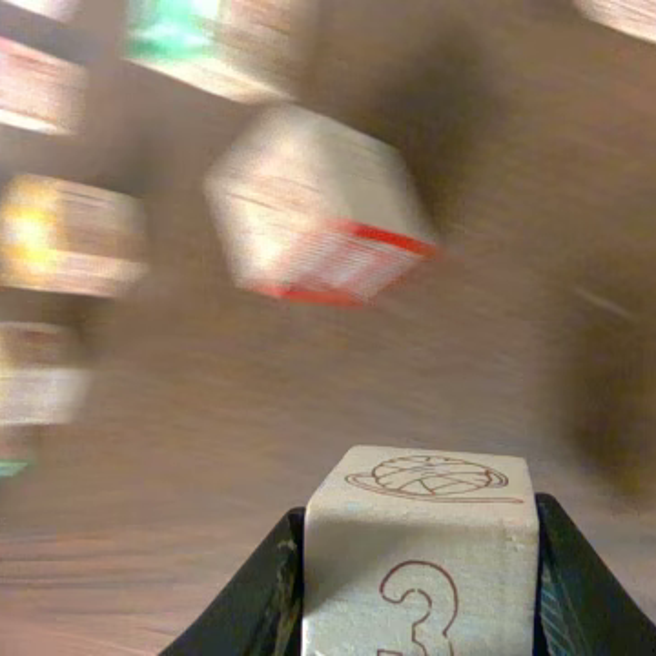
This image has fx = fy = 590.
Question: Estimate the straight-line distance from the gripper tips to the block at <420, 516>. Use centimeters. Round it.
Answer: Around 2 centimeters to the block at <420, 516>.

